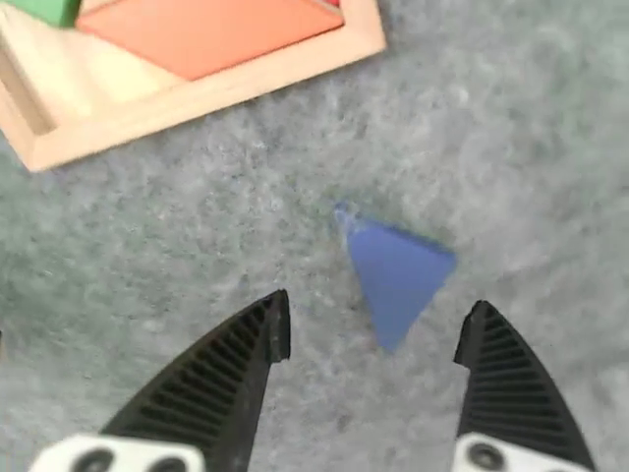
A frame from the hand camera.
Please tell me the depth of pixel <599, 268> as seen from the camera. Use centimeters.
18.3 centimeters
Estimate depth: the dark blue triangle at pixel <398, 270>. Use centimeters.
16.9 centimeters
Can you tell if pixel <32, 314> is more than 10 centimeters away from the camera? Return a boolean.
True
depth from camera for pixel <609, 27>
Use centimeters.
14.3 centimeters
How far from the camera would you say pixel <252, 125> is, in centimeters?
15.2 centimeters
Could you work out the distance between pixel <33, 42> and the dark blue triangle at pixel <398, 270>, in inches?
5.6 inches
